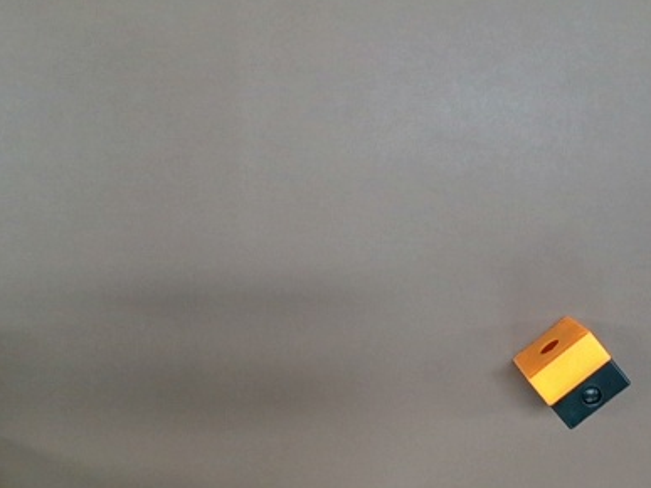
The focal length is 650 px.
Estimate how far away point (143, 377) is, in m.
0.674
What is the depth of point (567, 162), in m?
0.631
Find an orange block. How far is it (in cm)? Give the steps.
Location: (566, 352)
Opposite edges: (531, 382), (592, 334)
Size in pixels = √((592 - 531)² + (382 - 334)²) = 78 px
True size ≈ 7.0 cm
Depth = focal length × true size / size in pixels = 650 × 7.0 / 78 = 58.3 cm
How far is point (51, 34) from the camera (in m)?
0.612
